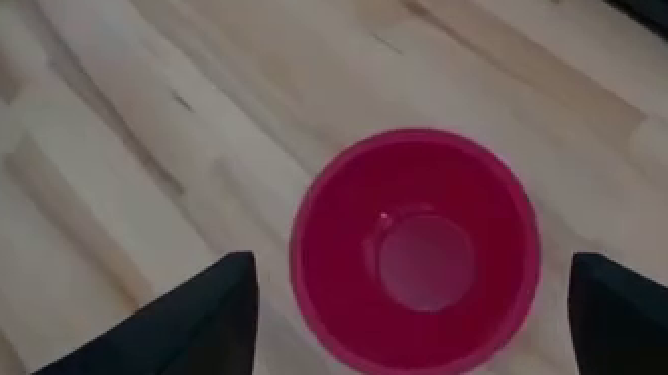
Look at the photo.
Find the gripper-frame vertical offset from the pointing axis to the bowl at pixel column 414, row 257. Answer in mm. Down 111 millimetres.
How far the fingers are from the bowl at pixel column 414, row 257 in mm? 240 millimetres.
